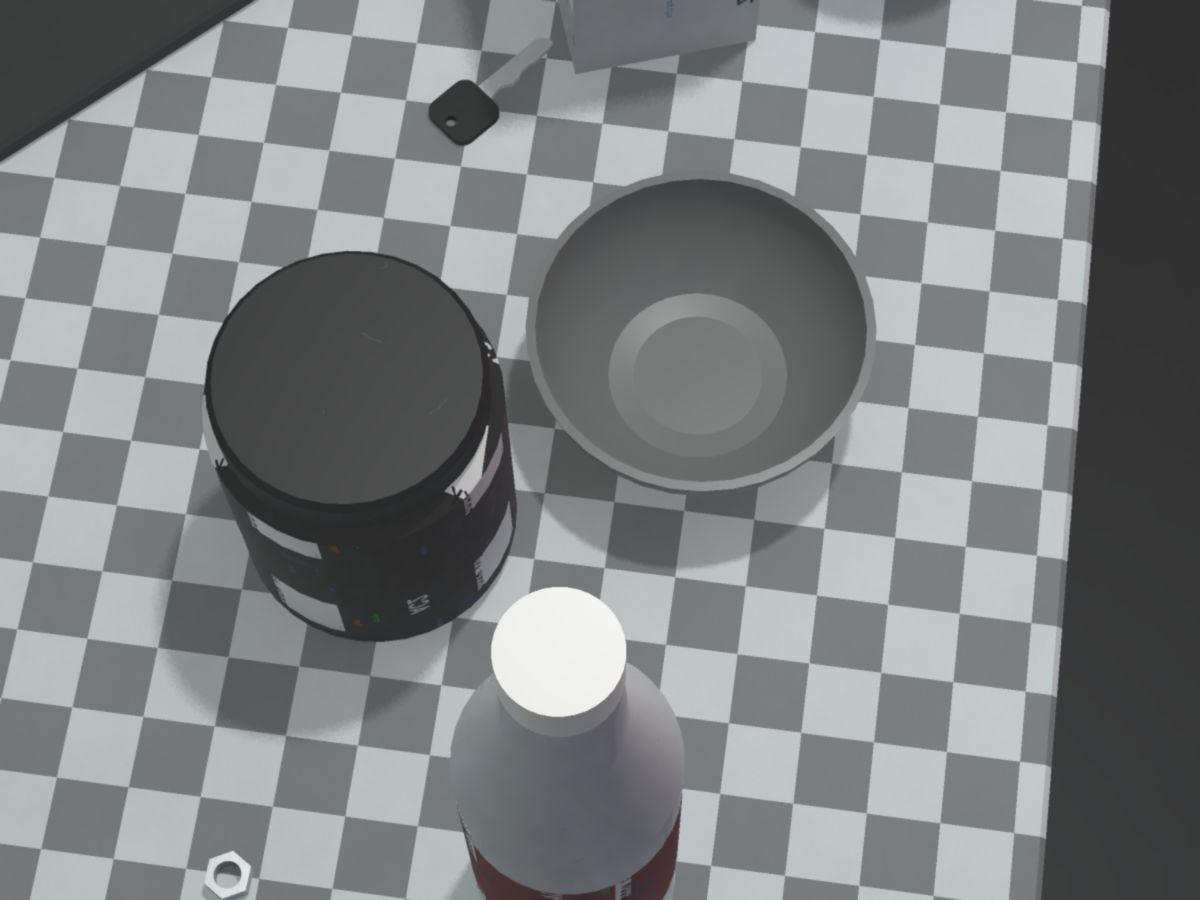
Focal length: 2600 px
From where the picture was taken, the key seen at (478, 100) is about 35.0 inches away.
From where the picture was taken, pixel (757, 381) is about 33.4 inches away.
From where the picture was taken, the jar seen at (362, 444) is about 28.4 inches away.
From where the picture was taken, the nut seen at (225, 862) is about 31.1 inches away.
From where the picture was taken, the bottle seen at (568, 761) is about 23.9 inches away.
